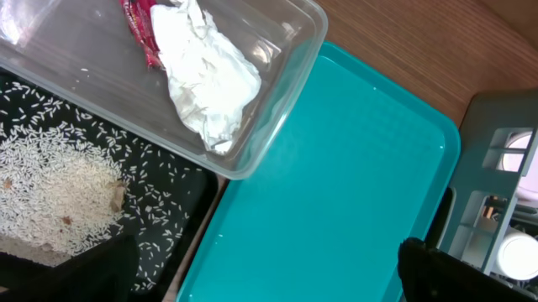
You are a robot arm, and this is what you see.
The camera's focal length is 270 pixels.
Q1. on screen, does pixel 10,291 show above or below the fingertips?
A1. Pixel 10,291 appears below the fingertips in the picture.

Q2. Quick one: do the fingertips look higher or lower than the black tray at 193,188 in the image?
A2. In the image, the fingertips appear lower than the black tray at 193,188.

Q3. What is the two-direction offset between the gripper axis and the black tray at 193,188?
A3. You'd move 9.4 cm to the left and 11.6 cm down.

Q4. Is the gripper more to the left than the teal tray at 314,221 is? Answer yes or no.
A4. Yes

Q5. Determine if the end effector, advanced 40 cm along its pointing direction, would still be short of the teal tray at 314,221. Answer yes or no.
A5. No

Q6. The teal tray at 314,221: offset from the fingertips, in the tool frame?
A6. In the gripper frame, the offset from the fingertips to the teal tray at 314,221 is 6.2 cm to the right, 18.0 cm down and 22.6 cm forward.

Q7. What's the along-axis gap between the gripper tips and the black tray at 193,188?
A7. Close to 21.1 cm.

